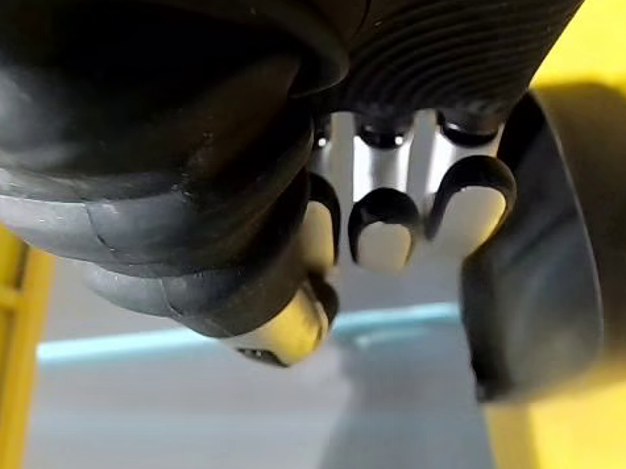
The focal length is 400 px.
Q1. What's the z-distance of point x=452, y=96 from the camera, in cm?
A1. 8.8 cm.

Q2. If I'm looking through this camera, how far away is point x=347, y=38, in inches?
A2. 2.6 in.

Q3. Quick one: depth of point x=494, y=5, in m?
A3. 0.069 m.

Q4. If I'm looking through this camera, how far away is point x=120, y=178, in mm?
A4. 56 mm.

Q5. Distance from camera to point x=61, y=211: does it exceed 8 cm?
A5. No.

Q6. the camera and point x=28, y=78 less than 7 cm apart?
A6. Yes.

